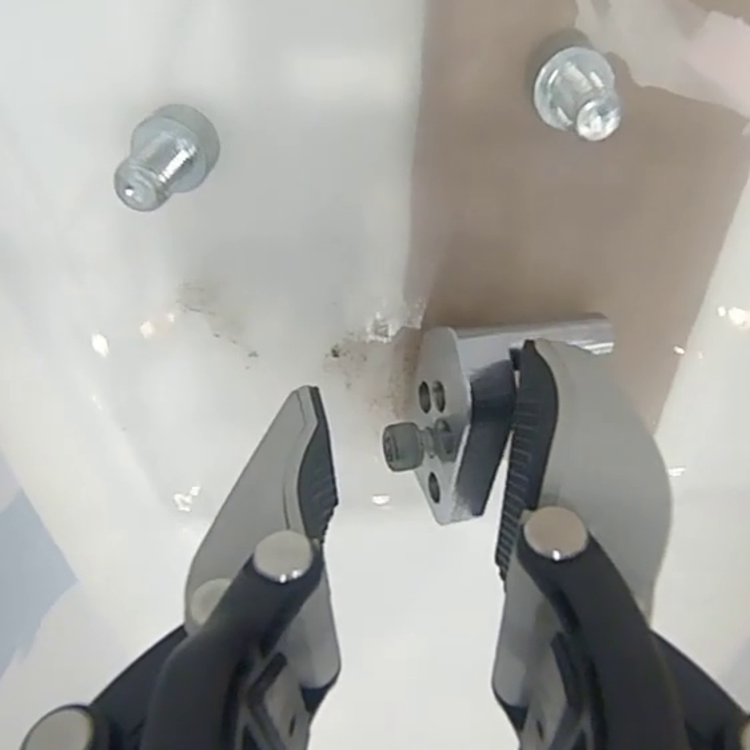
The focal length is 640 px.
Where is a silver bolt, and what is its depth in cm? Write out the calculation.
Position in the image: (162, 158)
Opposite edges: (144, 120), (181, 192)
Apparent size = √((181 − 144)² + (192 − 120)²) = 81 px
Actual size ≈ 1.2 cm
Distance from the camera = focal length × actual size ÷ apparent size = 640 × 1.2 ÷ 81 = 9.5 cm
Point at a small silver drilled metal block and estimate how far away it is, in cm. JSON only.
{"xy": [449, 411], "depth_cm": 12.5}
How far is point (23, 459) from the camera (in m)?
0.152
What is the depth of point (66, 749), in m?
0.067
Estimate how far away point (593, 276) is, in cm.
13.2
